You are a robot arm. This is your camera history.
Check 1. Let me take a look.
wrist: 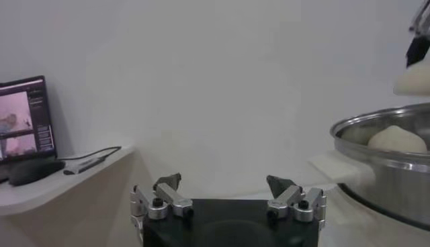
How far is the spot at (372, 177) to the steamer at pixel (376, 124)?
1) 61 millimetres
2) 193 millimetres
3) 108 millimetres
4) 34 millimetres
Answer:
2
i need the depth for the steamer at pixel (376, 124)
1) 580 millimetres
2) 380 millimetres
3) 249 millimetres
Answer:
2
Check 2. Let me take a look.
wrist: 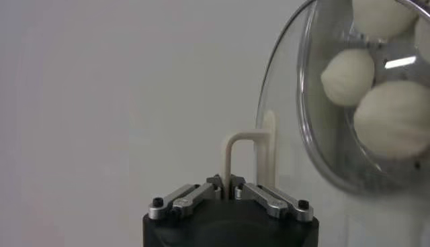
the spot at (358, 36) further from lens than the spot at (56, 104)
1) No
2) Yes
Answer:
1
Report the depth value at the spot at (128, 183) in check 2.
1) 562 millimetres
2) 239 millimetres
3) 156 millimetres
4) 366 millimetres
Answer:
1
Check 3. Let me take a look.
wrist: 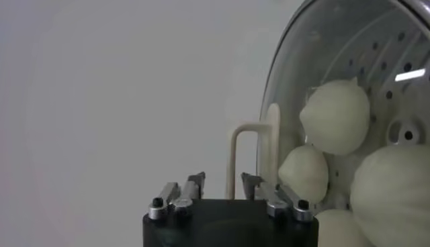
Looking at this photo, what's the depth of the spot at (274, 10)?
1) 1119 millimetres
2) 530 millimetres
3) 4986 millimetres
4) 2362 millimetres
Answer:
2
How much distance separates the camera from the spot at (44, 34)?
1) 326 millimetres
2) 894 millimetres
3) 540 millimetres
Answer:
3
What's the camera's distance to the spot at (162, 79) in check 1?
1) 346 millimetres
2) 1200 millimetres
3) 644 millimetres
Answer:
3
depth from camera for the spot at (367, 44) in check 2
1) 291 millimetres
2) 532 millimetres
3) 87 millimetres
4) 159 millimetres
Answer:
1
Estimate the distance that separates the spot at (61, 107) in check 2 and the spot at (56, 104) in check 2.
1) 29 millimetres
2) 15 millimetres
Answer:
2
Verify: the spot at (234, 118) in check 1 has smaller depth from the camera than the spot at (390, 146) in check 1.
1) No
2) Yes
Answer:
1
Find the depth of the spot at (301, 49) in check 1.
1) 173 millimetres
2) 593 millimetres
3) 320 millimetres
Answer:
2
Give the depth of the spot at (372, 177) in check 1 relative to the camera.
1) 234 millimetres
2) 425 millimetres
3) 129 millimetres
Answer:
1
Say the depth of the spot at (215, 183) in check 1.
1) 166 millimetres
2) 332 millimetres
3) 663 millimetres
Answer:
3
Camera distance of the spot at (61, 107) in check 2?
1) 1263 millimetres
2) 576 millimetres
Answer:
2
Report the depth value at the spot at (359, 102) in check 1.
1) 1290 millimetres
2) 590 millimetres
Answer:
2
